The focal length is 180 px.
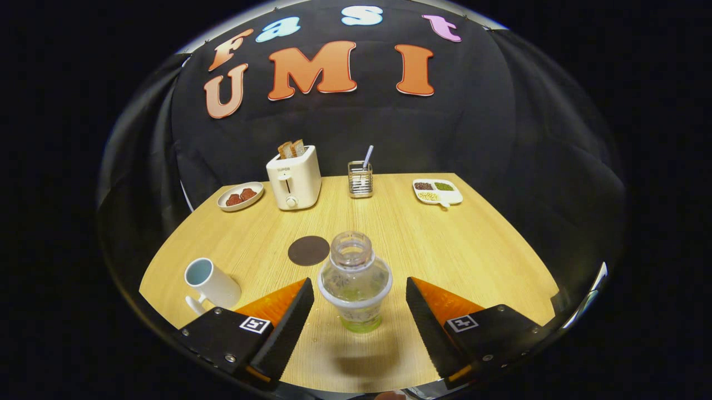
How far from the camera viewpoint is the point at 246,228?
0.418 m

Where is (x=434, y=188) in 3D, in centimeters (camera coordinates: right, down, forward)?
(24.2, -7.2, 57.1)

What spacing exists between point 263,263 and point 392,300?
258 millimetres

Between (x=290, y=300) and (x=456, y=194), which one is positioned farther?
(x=456, y=194)

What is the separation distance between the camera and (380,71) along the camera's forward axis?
47.6 cm

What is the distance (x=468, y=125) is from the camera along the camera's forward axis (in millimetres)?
581

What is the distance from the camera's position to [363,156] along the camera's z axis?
686 mm

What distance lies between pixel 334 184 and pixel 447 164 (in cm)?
47.6

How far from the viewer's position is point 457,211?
0.477 meters

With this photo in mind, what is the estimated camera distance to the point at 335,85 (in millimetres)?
516

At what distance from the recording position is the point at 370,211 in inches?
19.66

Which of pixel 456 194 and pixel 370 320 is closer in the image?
pixel 370 320

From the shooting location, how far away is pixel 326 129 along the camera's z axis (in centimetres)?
62.2

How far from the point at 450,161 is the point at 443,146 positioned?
0.258 ft

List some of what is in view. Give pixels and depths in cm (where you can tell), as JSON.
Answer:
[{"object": "white toaster", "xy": [294, 176], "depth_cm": 43.8}, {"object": "dark round coaster", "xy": [308, 250], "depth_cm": 35.6}, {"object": "wooden table", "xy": [473, 250], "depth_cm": 34.1}, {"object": "wire holder", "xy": [360, 179]}, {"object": "clear plastic bottle", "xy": [355, 280]}, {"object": "white cup", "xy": [210, 284]}]

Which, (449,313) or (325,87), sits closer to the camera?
(449,313)

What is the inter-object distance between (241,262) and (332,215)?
0.886 feet

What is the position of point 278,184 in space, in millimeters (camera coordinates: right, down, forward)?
(-218, -68, 437)
